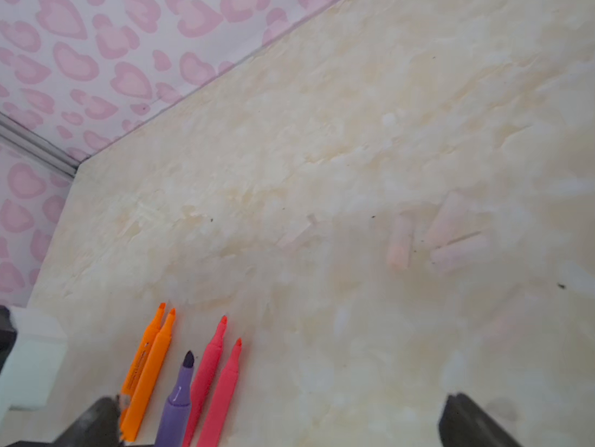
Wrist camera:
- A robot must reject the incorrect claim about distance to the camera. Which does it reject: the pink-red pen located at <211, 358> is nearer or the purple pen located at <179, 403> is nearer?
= the pink-red pen is nearer
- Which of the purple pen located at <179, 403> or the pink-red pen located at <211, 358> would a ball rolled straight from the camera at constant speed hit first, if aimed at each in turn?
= the purple pen
